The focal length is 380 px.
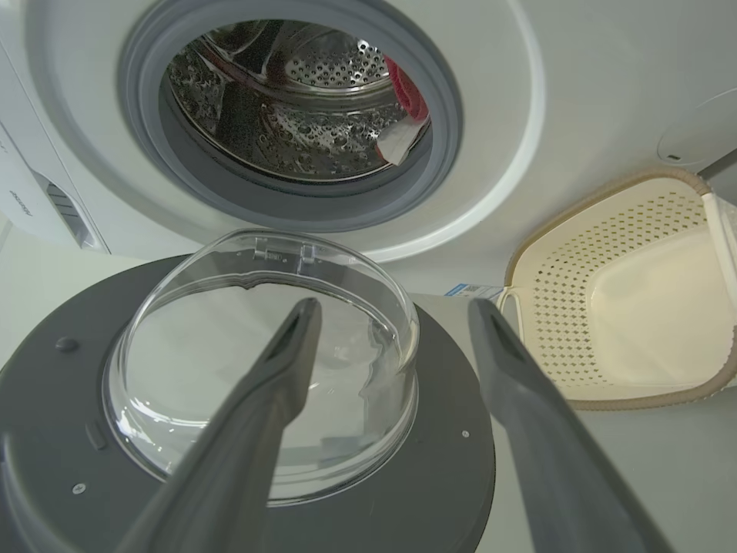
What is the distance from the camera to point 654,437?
1.459ft

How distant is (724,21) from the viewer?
0.22 metres

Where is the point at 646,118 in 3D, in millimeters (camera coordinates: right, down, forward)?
(231, -131, 303)

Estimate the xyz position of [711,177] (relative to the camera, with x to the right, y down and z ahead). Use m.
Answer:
(0.312, -0.090, 0.326)

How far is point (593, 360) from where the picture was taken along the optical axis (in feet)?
1.45

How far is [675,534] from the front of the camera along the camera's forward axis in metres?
0.39

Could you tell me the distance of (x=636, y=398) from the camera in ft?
1.15

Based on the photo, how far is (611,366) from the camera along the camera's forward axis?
17.19 inches

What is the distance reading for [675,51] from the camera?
24.6 cm

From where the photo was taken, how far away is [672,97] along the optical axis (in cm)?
28.1

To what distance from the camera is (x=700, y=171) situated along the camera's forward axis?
33.7 cm
